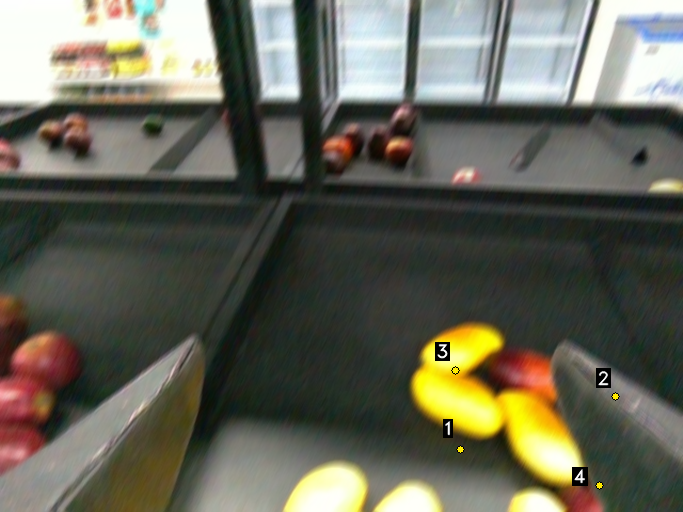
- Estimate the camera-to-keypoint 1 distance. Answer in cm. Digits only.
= 51.9
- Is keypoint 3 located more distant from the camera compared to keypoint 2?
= yes
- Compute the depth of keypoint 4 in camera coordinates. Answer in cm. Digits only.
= 8.4
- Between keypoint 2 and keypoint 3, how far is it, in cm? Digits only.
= 52.6
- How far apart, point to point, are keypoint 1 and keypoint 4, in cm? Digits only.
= 48.2
